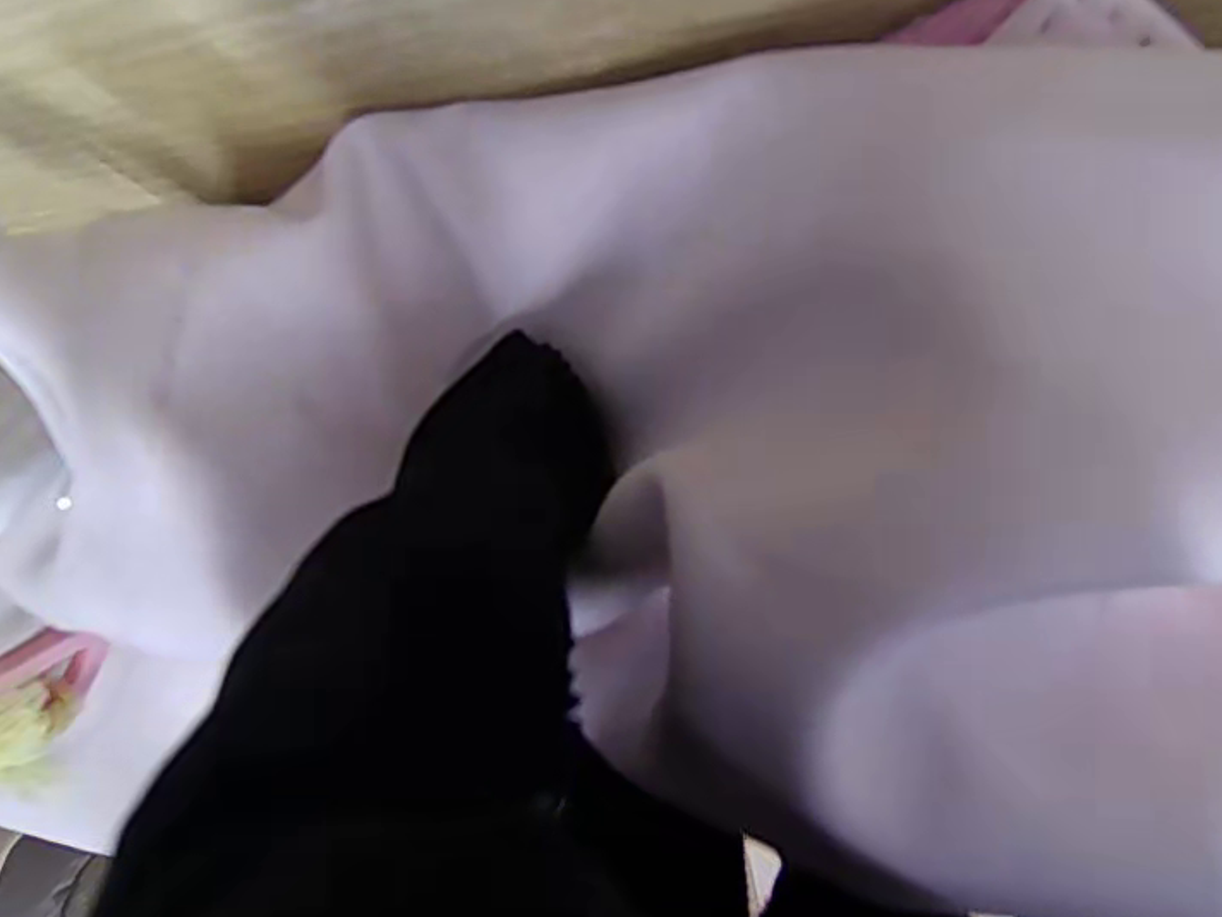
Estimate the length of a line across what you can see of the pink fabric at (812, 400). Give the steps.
Physical span ≈ 8.2 cm
Opposite edges: (751, 834), (863, 47)
Span in the image = √((863 - 751)² + (834 - 47)²) = 795 px
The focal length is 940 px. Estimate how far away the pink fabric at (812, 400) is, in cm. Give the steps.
Depth = focal length × physical span / span in the image = 940 × 8.2 / 795 = 9.7 cm
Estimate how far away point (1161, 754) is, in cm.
9.5
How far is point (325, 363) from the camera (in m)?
0.130
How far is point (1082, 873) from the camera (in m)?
0.093
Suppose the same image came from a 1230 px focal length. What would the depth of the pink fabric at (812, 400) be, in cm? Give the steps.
Depth = focal length × physical span / span in the image = 1230 × 8.2 / 795 = 12.7 cm
